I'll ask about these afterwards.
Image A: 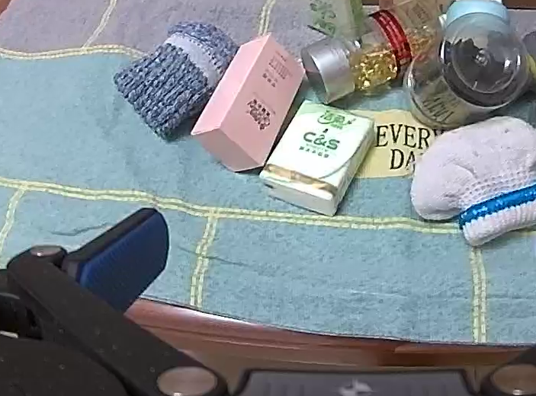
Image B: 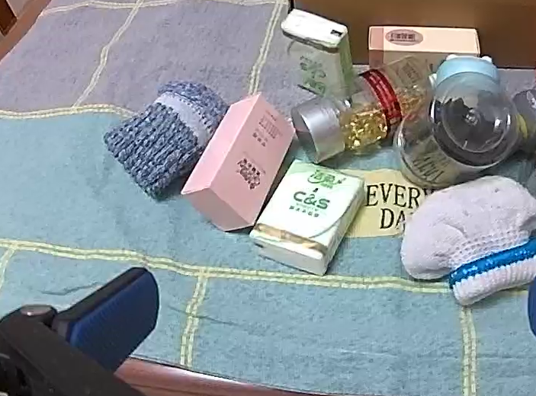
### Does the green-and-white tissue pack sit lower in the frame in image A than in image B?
no

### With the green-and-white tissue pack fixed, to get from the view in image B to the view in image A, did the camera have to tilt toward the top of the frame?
no

